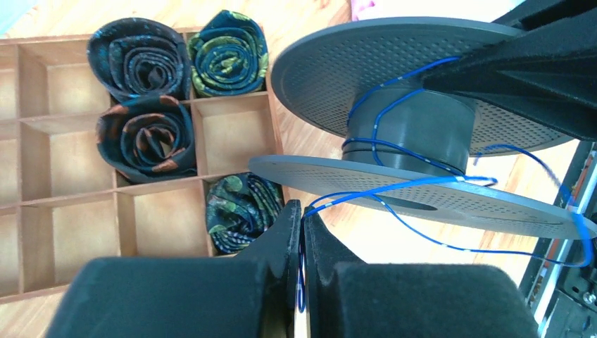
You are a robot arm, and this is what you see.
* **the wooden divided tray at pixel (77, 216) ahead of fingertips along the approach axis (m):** 0.089
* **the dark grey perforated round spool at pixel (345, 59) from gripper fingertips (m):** 0.081
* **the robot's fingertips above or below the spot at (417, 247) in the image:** above
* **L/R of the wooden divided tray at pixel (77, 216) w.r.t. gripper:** left
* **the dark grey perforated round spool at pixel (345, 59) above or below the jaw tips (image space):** above
